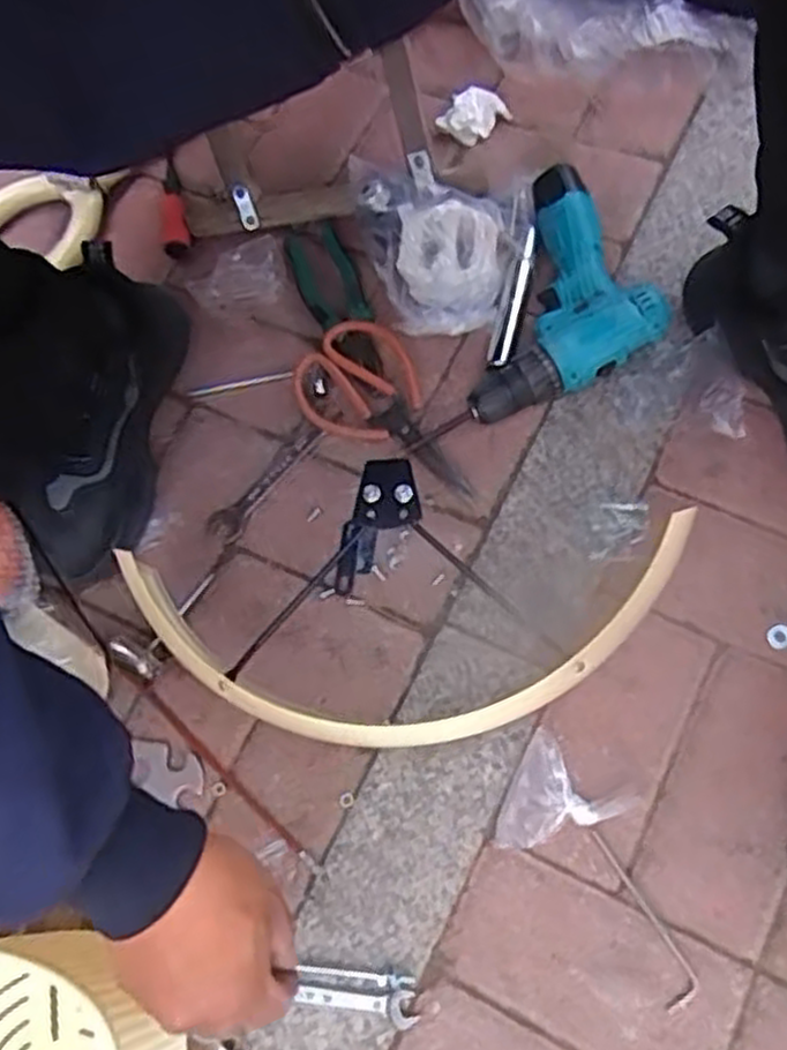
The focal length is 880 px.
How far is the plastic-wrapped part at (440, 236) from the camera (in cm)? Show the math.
Edge pixels: (440, 182), (440, 336)
True size ≈ 13.9 cm
Apparent size = 336 - 182 = 154 px
Depth = focal length · true size / apparent size = 880 · 13.9 / 154 = 79.4 cm
